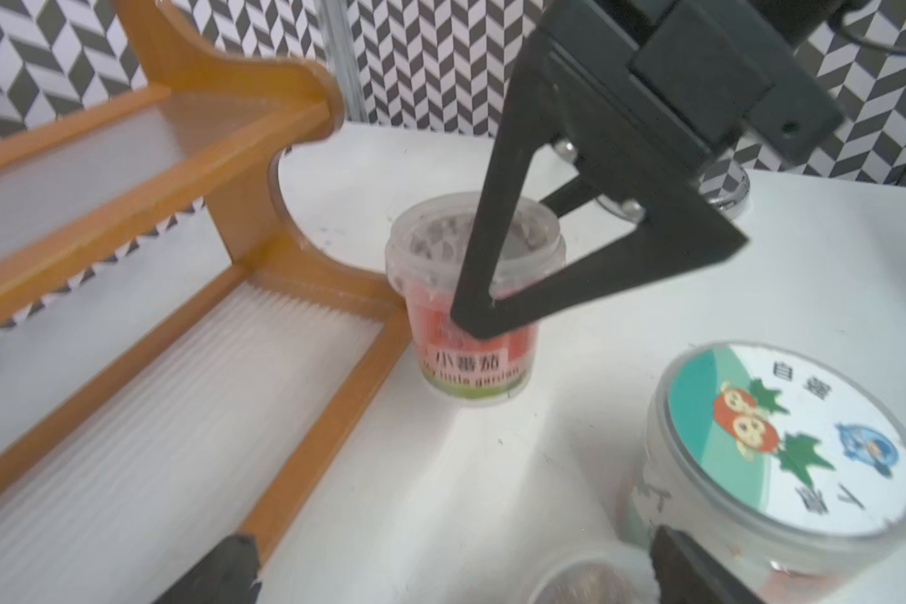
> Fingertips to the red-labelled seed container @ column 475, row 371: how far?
approximately 0.089 meters
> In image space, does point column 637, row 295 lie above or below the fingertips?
above
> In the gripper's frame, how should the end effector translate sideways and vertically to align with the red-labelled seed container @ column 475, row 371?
right: 0.021 meters / down: 0.020 meters
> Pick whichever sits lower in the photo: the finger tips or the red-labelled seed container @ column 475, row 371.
the finger tips
